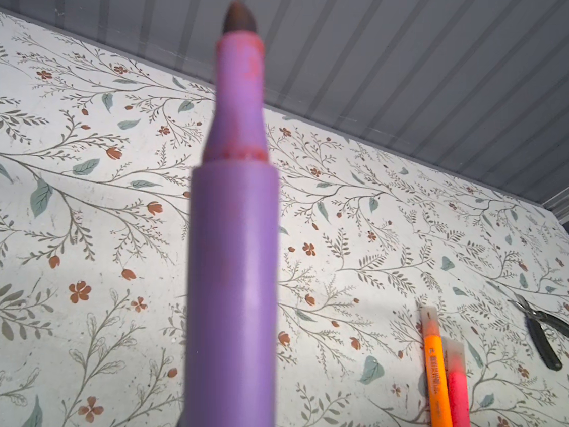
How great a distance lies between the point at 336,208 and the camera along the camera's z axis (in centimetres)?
45.5

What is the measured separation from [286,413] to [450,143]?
22.86 inches

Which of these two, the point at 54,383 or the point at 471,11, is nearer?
the point at 54,383

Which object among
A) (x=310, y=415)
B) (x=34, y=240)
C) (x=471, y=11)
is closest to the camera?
(x=34, y=240)

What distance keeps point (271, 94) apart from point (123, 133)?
0.919 feet

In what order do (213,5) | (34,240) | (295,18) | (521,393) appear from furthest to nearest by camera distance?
(295,18), (213,5), (521,393), (34,240)

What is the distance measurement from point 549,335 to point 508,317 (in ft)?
0.189

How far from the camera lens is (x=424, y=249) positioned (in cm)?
49.2

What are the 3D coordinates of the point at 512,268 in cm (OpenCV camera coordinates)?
(32.7, 7.8, 57.1)

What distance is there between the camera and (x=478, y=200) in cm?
66.2

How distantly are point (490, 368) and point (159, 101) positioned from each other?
18.79 inches

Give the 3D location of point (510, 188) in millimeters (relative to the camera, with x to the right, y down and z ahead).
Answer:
(449, -44, 799)

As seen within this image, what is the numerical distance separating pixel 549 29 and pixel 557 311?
0.370 metres

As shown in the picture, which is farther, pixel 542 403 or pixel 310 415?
pixel 542 403

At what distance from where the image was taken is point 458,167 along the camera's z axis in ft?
2.415

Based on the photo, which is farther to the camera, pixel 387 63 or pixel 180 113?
pixel 387 63

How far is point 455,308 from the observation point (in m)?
0.446

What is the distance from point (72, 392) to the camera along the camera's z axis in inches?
7.62

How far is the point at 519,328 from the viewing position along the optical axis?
48.6 centimetres

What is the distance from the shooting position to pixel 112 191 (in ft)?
0.980

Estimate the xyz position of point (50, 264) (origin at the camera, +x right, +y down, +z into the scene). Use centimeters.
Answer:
(-18.0, 3.7, 23.1)

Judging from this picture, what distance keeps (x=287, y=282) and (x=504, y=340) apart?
290 millimetres

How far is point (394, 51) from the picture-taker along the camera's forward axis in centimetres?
54.8
